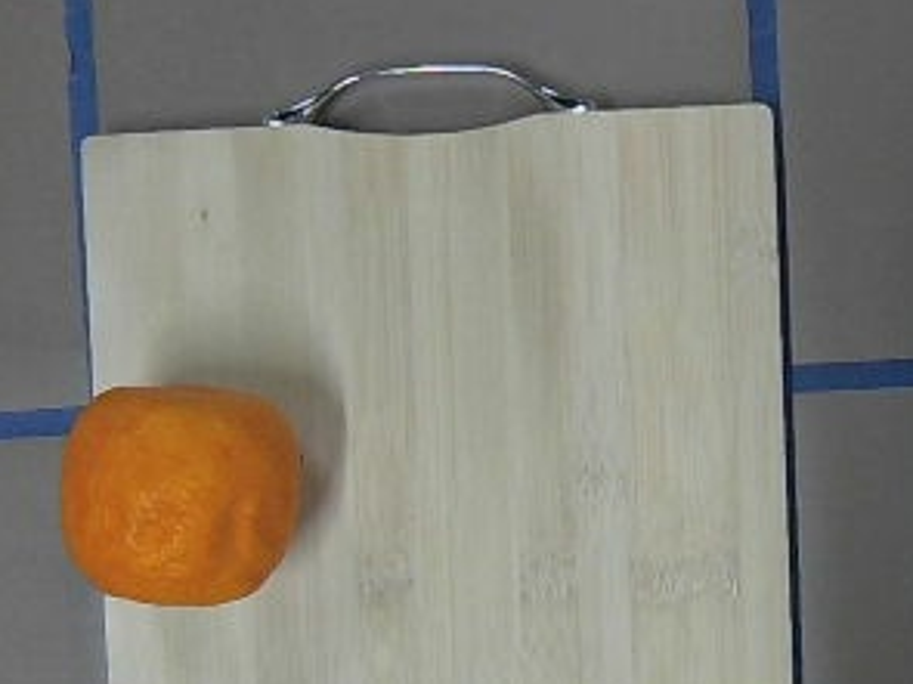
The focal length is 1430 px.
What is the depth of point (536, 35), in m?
0.51
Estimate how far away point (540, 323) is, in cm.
50.1
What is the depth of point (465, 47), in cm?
50.6
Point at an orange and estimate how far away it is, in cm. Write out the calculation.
Location: (177, 475)
Edges: (63, 496), (298, 496)
Size in the image = 298 - 63 = 235 px
Actual size ≈ 7.0 cm
Distance = focal length · actual size / size in the image = 1430 · 7.0 / 235 = 42.6 cm
